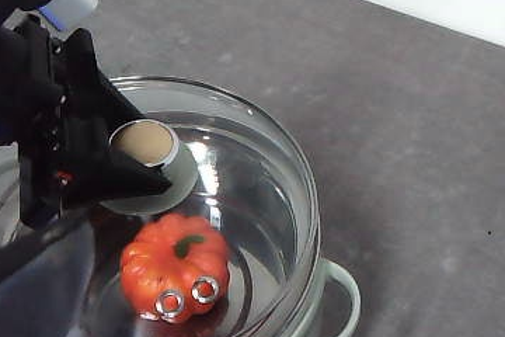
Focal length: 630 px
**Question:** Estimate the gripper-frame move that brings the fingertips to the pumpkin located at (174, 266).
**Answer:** 10 cm to the left, 20 cm down and 26 cm forward.

